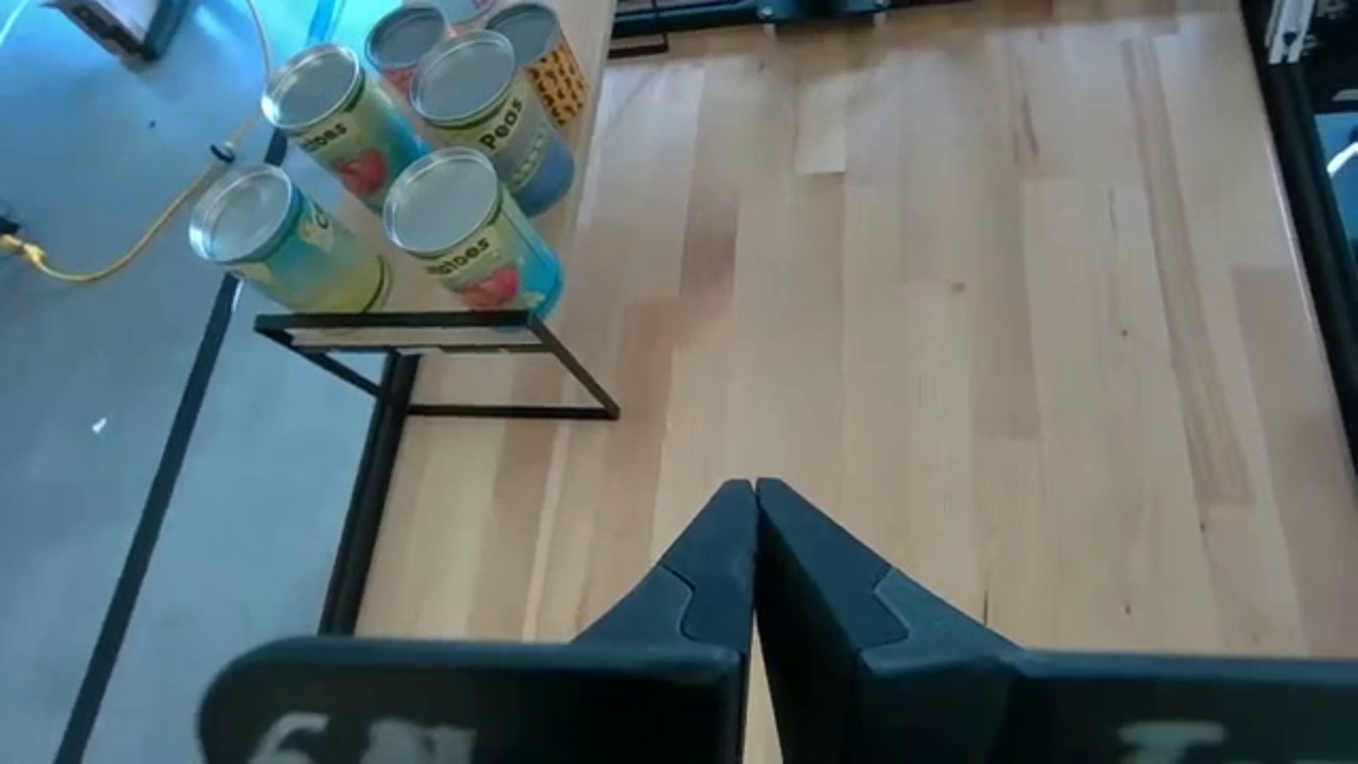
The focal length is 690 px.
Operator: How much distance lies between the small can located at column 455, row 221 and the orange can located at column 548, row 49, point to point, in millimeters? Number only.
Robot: 164
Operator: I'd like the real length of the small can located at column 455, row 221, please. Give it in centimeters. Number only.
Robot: 11.3
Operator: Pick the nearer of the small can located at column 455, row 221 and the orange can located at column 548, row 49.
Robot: small can
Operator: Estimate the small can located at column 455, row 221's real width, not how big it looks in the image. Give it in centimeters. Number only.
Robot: 6.0
